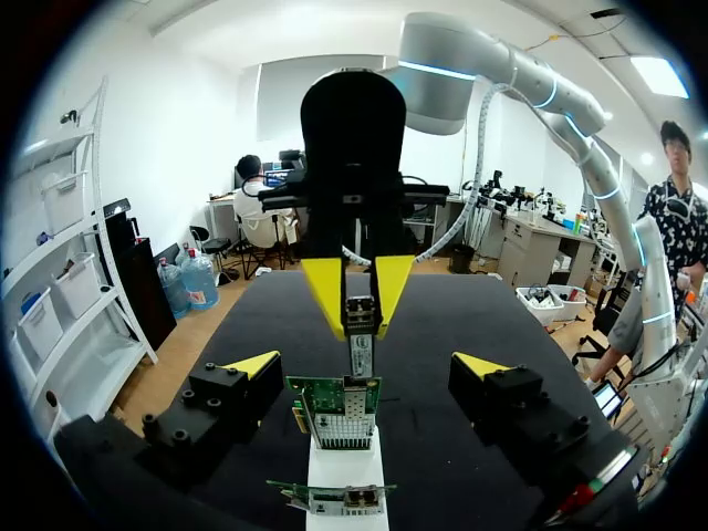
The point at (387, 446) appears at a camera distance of 0.7 feet.
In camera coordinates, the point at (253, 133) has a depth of 8.0 feet.
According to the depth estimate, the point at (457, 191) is 8.8 feet from the camera.
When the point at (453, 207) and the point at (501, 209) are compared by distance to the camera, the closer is the point at (501, 209).
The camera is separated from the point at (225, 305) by 5.4 feet.
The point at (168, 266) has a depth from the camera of 4.4 feet.
